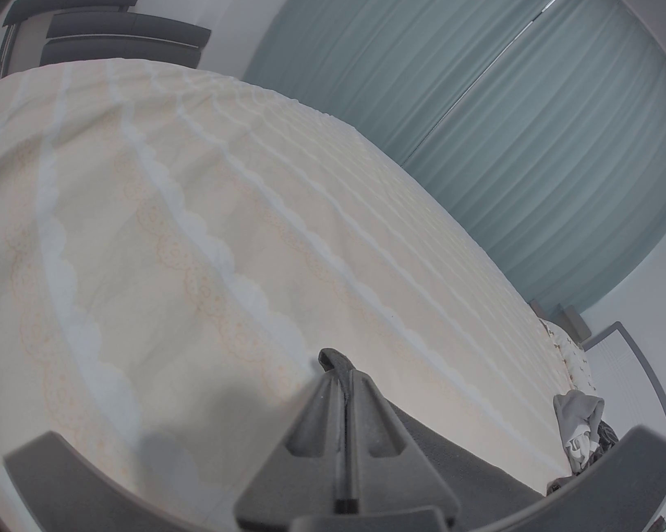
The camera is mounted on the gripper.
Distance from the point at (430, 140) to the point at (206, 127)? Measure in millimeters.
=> 1304
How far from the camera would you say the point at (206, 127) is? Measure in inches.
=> 7.3
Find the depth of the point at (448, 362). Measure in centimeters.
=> 16.6
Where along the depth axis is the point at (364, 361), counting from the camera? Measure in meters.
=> 0.121
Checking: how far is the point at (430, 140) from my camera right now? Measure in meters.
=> 1.085
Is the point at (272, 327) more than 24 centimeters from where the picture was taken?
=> No
